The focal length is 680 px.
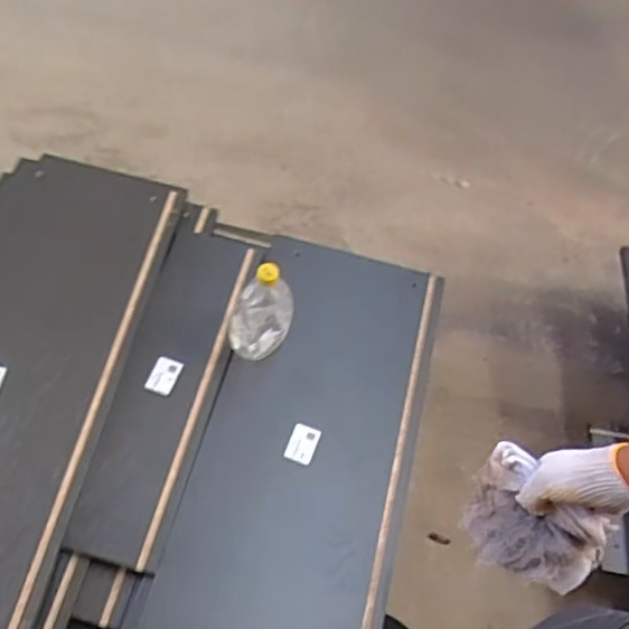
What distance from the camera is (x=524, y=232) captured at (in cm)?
192.6

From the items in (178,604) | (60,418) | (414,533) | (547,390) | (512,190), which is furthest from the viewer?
(512,190)

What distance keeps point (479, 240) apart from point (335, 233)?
1.260ft

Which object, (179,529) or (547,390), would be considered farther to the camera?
(547,390)

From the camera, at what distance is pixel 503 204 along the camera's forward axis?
196.1 cm

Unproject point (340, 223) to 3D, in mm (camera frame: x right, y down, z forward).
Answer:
(67, -243, 1896)

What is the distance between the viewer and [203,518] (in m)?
0.939

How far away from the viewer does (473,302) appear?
1.737 meters

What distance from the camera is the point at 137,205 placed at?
4.028ft

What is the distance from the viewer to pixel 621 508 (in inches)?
27.58

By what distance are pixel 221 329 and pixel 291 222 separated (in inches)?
29.08

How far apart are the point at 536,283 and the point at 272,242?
33.33 inches

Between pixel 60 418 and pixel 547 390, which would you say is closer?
pixel 60 418

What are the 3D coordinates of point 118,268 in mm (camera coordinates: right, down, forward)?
(-350, -83, 1193)

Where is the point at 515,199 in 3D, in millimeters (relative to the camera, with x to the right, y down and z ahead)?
(543, -307, 1970)

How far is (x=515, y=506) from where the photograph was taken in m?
0.755

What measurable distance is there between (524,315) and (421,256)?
0.297m

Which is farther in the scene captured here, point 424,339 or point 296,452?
point 424,339

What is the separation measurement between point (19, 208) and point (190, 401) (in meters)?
0.464

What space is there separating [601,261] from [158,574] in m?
1.467

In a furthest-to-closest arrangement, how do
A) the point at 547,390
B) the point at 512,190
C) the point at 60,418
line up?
1. the point at 512,190
2. the point at 547,390
3. the point at 60,418

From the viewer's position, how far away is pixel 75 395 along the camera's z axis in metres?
1.000

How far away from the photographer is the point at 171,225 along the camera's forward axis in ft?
3.956
